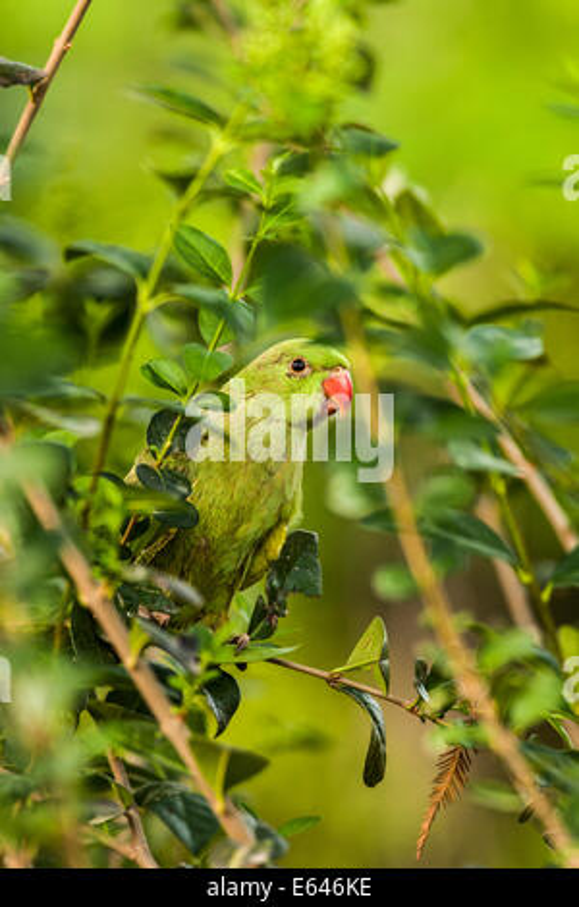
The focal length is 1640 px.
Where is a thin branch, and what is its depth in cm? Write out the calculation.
Pixel: (132, 664)
Opposite edges: (27, 483), (244, 846)
Apparent span = √((244 − 27)² + (846 − 483)²) = 423 px
Physical span ≈ 14.2 cm
Depth = focal length × physical span / apparent span = 1640 × 14.2 / 423 = 55.1 cm
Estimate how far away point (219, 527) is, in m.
0.816
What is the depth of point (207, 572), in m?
0.808
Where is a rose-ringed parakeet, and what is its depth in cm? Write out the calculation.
Pixel: (248, 477)
Opposite edges: (176, 622), (313, 344)
Apparent span = √((313 − 176)² + (622 − 344)²) = 310 px
Physical span ≈ 15.6 cm
Depth = focal length × physical span / apparent span = 1640 × 15.6 / 310 = 82.5 cm
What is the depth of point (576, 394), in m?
0.573
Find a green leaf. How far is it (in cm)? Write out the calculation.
Pixel: (375, 736)
Opposite edges: (358, 689), (379, 782)
Apparent span = √((379 − 358)² + (782 − 689)²) = 95 px
Physical span ≈ 3.7 cm
Depth = focal length × physical span / apparent span = 1640 × 3.7 / 95 = 63.9 cm
